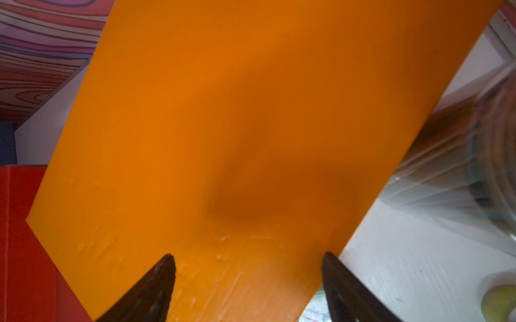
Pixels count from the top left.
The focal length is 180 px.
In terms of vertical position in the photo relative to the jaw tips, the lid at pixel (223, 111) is further up.
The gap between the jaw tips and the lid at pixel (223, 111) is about 0.091 m.
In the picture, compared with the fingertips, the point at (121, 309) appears lower.
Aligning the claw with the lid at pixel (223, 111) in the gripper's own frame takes 0.020 m to the left and 0.060 m up.
